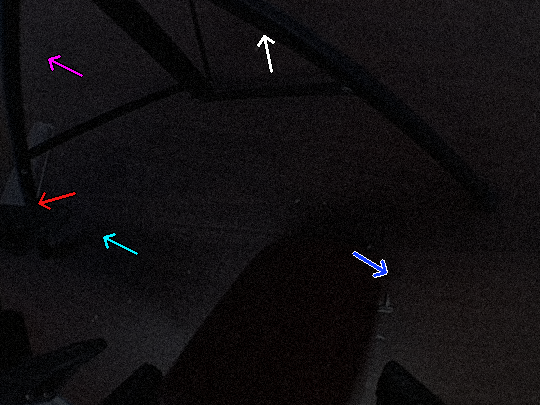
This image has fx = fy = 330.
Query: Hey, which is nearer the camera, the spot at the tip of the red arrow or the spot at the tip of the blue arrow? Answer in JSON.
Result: {"estimate": "spot at the tip of the blue arrow"}
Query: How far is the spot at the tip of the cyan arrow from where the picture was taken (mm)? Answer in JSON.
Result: {"estimate_mm": 297}
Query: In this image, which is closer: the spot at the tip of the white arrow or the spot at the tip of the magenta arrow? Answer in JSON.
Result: {"estimate": "spot at the tip of the white arrow"}
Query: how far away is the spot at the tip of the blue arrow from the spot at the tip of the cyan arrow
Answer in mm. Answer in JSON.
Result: {"estimate_mm": 261}
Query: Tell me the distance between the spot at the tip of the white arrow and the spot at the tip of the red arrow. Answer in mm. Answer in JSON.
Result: {"estimate_mm": 322}
